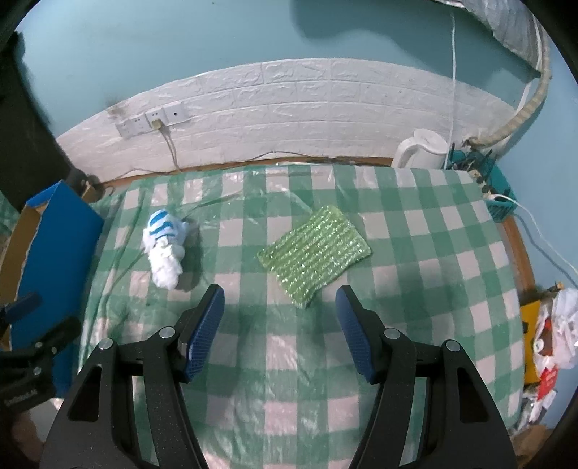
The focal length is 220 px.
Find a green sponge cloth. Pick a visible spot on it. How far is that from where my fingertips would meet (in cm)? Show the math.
Where the fingertips would meet: pixel (281, 295), depth ≈ 12.9 cm
Green sponge cloth: pixel (311, 254), depth ≈ 23.4 cm
Forward = object depth − fingertip depth = 23.4 − 12.9 = 10.5 cm
Right of the fingertips ≈ 3.3 cm
Down from the fingertips ≈ -1.4 cm
Straight-line distance = √(forward² + right² + down²) = √(10.5² + 3.3² + (-1.4)²) = 11.1 cm
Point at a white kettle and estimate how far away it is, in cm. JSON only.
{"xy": [426, 149], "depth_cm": 49.4}
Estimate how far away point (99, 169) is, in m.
0.841
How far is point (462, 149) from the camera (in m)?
0.636
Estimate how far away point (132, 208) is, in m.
0.286
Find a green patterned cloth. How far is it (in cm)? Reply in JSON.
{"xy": [277, 393], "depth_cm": 17.3}
